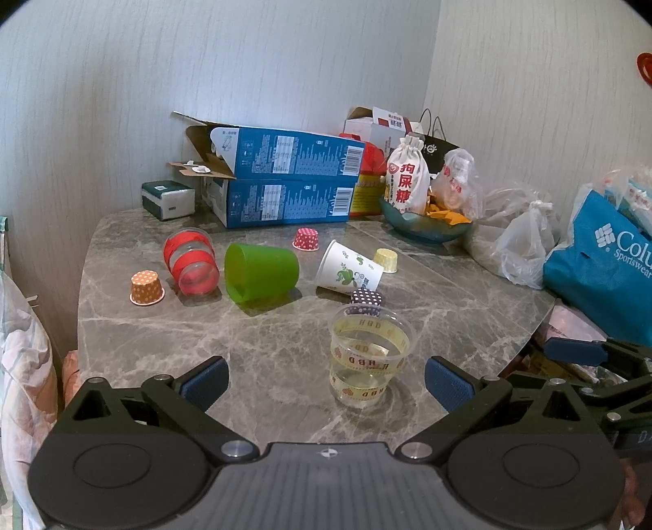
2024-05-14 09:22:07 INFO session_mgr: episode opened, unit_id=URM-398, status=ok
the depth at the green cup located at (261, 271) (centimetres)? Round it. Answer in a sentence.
The range from the camera to the green cup located at (261, 271) is 35 cm.

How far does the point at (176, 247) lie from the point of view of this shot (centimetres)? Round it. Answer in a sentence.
The point at (176, 247) appears at a camera distance of 35 cm.

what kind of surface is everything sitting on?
It's a grey, marble-look tabletop with lighter veins.

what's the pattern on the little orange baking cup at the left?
It has white polka dots.

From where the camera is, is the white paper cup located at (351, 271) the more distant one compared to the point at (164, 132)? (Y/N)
N

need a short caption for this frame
A wrist camera view of assorted cups on a cluttered table, with boxes and bags behind them.

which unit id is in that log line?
The unit id is URM-398.

